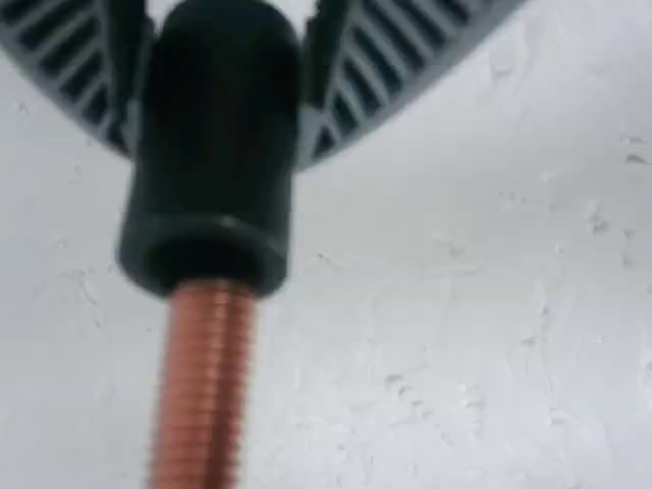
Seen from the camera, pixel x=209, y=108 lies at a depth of ten centimetres.
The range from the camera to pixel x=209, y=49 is eleven centimetres.
